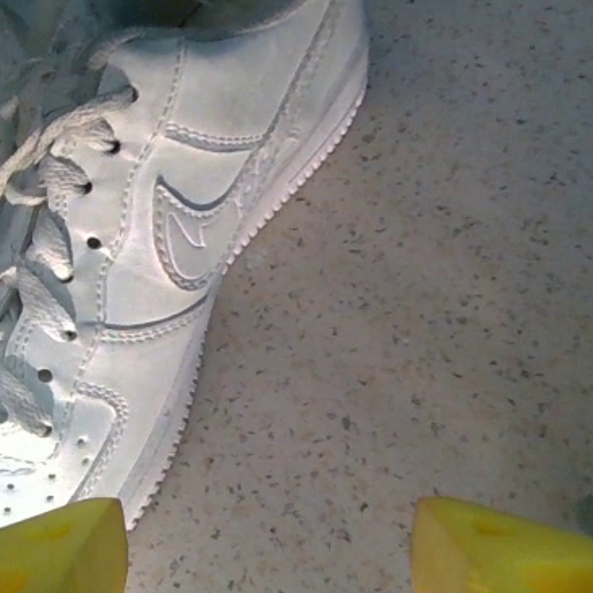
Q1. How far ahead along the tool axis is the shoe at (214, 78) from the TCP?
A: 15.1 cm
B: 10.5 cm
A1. B

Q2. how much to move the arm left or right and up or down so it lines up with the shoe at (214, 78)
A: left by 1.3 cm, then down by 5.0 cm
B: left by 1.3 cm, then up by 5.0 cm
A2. B

